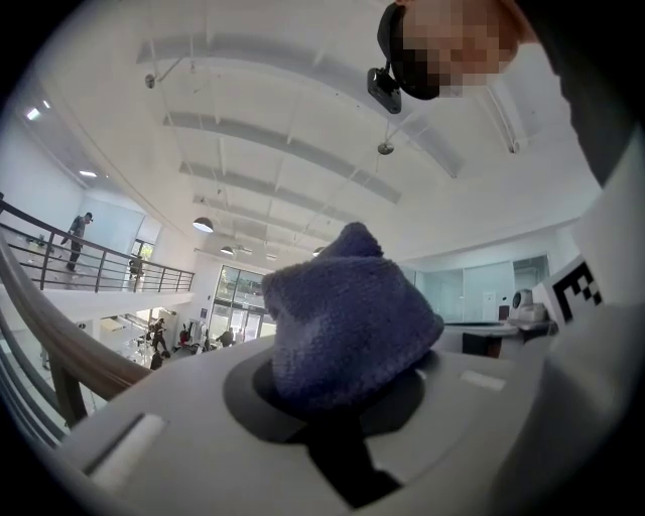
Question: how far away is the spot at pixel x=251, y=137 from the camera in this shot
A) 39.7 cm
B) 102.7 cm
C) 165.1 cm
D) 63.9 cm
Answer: C)

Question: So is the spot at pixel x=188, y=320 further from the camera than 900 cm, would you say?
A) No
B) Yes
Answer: A)

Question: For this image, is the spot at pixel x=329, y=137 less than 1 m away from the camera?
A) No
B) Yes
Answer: A)

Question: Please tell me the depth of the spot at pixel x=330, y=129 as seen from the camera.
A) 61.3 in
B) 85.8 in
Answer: A)

